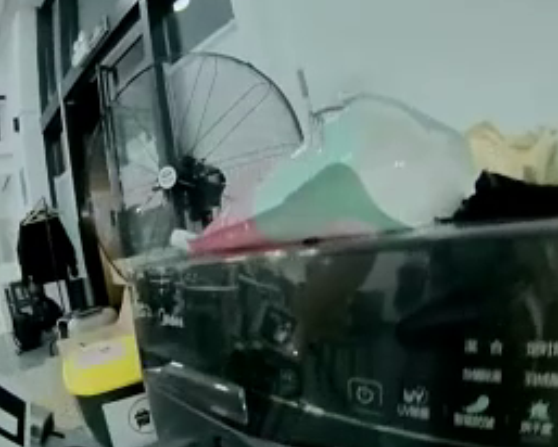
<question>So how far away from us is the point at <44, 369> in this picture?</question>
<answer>approx. 2.14 metres</answer>
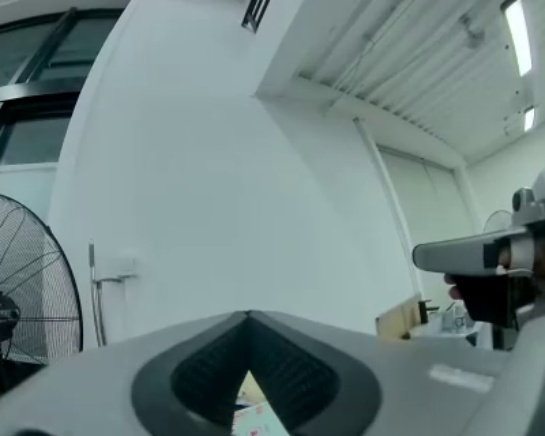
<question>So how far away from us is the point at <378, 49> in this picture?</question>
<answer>approx. 1.36 metres</answer>
